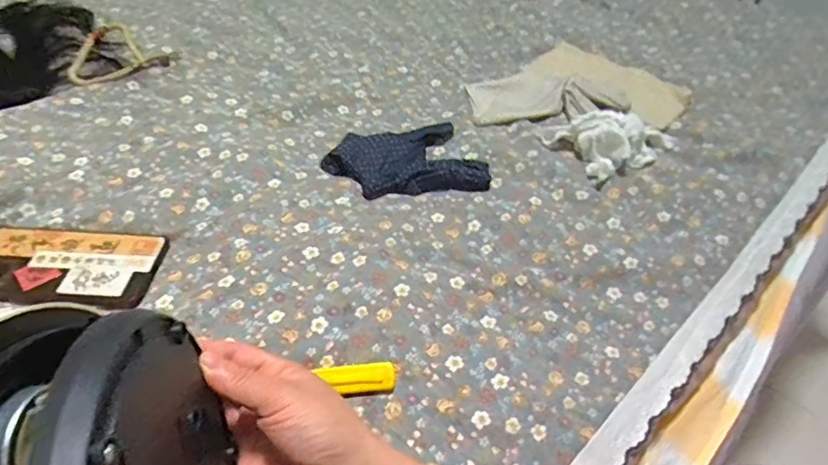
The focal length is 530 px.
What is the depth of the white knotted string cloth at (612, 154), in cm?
55.2
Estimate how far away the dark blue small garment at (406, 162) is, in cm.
54.3
